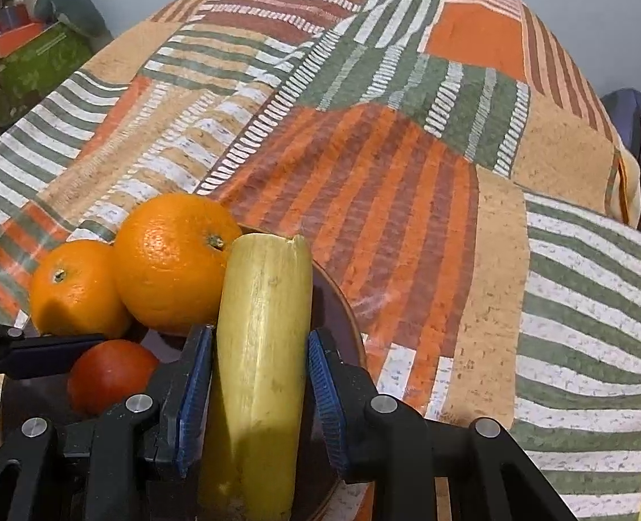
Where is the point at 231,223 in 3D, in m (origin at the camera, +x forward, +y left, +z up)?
(0.156, 0.040, 0.017)

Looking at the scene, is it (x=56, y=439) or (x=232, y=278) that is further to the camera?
(x=232, y=278)

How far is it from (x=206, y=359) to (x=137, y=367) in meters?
0.049

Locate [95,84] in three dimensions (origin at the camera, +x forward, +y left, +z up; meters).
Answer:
(0.308, 0.250, 0.206)

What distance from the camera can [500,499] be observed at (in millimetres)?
51

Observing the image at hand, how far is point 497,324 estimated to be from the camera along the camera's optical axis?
6.29 inches

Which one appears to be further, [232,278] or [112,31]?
[112,31]

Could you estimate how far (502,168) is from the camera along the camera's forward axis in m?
0.260

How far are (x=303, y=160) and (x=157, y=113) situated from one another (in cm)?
16.4

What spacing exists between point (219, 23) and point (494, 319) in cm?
40.4

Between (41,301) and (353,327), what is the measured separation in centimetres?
15.1

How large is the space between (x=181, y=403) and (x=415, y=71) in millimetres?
317

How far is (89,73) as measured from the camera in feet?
0.997

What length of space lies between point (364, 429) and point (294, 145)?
19.6 centimetres

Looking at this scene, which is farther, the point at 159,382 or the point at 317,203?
the point at 317,203

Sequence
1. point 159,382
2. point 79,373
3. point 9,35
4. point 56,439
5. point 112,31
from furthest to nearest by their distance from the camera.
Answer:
1. point 112,31
2. point 9,35
3. point 79,373
4. point 159,382
5. point 56,439

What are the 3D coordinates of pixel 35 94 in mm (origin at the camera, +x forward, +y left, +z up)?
(724, 851, 521)

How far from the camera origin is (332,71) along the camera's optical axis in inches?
11.66

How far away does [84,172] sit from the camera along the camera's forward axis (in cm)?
24.0

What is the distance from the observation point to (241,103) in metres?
0.255

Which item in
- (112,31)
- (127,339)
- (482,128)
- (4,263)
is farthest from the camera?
(112,31)

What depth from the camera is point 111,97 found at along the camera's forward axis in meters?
0.301

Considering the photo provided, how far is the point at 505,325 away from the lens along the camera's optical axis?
159 mm
